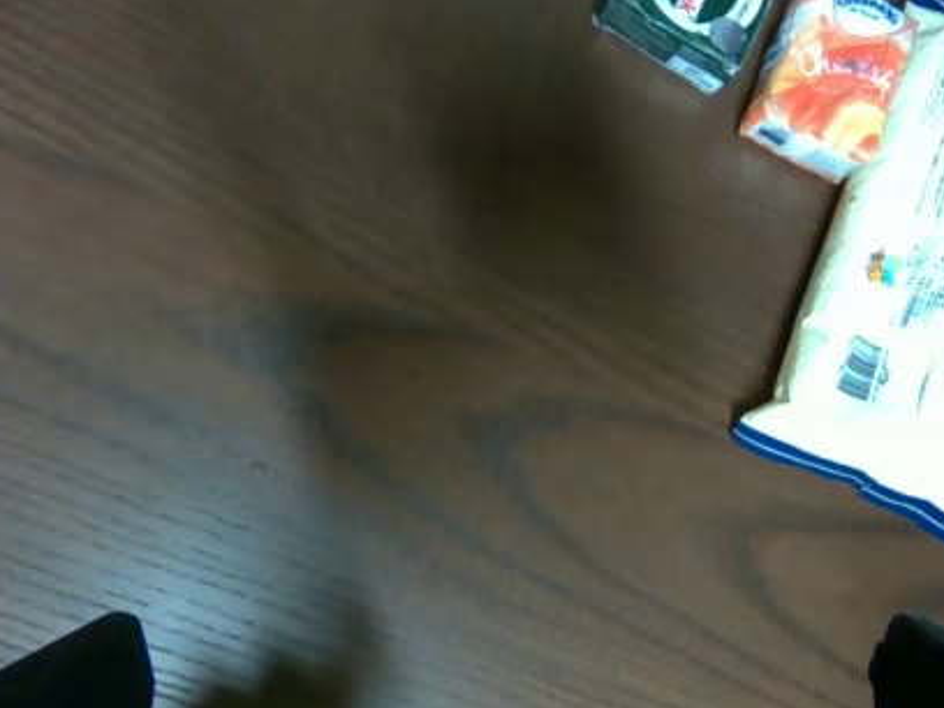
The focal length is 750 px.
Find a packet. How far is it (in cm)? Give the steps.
Location: (836, 56)
Opposite edges: (773, 49), (890, 103)
Size in the image = √((890 − 773)² + (103 − 49)²) = 129 px
Physical size ≈ 5.2 cm
Depth = focal length × physical size ÷ size in the image = 750 × 5.2 ÷ 129 = 30.2 cm
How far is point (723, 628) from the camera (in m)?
0.311
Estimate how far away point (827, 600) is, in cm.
32.2
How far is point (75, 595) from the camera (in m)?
0.258
